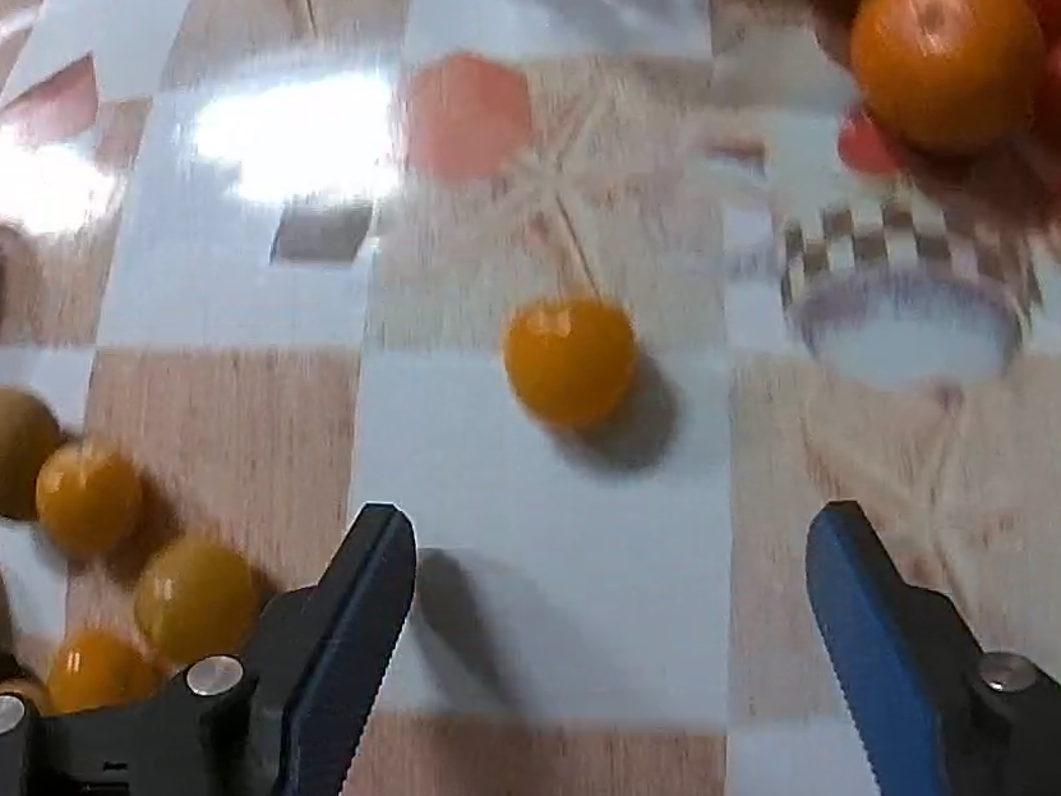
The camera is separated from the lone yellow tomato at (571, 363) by 11.8 cm.
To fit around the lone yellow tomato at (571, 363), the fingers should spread 2.1 cm.
